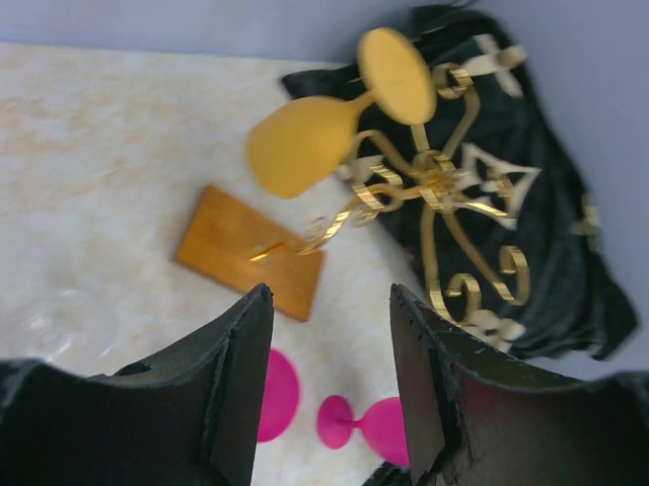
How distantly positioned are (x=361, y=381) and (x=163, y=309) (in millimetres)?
333

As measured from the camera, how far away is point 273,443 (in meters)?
0.517

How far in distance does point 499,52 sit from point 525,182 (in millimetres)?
223

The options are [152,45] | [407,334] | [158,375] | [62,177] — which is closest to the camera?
[158,375]

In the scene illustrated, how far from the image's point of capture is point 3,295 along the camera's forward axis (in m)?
0.381

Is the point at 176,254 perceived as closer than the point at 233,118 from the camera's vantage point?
Yes

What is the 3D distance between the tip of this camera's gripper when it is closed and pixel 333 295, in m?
0.502

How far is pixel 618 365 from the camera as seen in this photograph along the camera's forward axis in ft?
2.363

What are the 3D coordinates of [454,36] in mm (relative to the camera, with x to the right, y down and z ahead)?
(206, -341, 646)

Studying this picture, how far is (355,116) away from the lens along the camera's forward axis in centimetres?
33.0

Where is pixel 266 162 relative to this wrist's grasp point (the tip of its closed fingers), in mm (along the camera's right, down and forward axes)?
(-60, -94, 218)

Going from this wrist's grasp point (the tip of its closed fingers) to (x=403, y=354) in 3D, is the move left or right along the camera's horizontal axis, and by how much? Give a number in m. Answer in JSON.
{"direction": "right", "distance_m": 0.022}

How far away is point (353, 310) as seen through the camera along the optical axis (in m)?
0.667

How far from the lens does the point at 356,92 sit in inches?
27.70

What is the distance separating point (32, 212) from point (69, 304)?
4.13 inches

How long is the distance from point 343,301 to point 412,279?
0.637ft

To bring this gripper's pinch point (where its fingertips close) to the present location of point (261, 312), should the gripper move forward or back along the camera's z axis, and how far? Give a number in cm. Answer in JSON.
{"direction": "back", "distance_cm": 2.6}

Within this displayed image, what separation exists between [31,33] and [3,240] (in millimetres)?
253

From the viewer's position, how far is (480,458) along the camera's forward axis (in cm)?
6.3

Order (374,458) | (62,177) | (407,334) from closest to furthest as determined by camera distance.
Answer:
(407,334) → (62,177) → (374,458)

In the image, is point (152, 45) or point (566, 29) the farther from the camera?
point (566, 29)

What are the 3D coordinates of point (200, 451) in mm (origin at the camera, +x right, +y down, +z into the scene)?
(-23, 37, 70)

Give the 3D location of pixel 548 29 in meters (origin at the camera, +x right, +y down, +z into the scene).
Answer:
(0.369, -0.361, 0.661)

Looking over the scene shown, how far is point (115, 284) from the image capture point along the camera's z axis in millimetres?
446

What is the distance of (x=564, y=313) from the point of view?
640 mm

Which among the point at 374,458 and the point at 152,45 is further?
the point at 374,458

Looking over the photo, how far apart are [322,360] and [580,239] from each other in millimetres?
467
